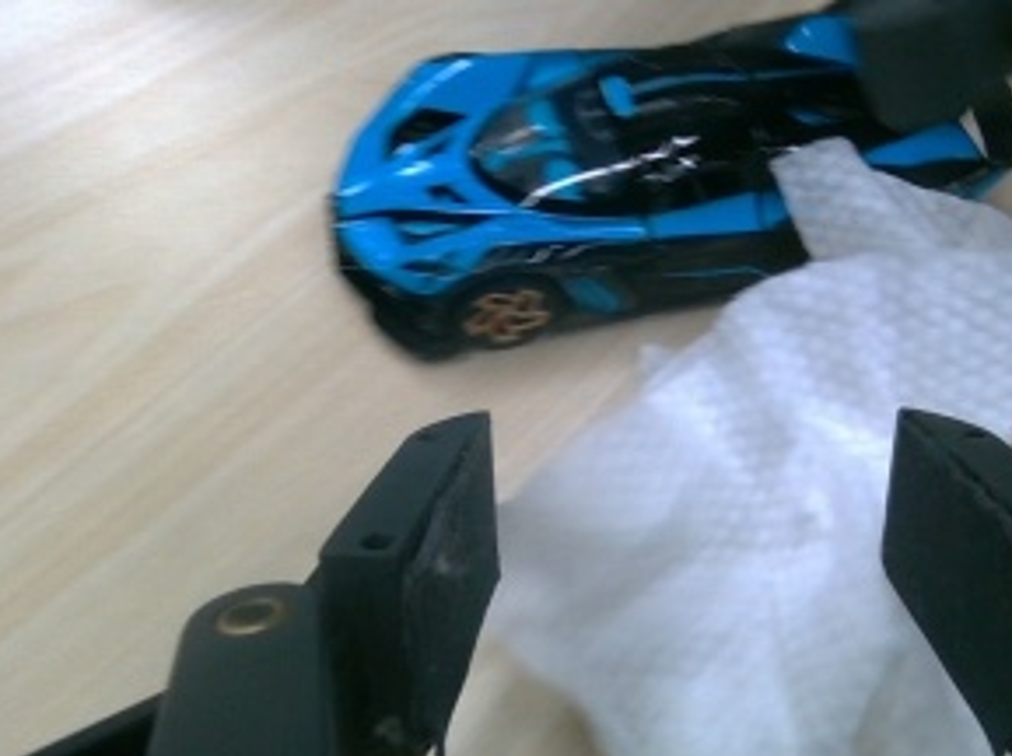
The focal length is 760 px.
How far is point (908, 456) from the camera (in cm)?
9.3
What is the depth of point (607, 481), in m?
0.135
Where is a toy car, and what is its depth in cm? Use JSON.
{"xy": [555, 201], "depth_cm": 15.4}
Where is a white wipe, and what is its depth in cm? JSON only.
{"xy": [698, 607], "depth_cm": 12.4}
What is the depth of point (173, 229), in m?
0.173
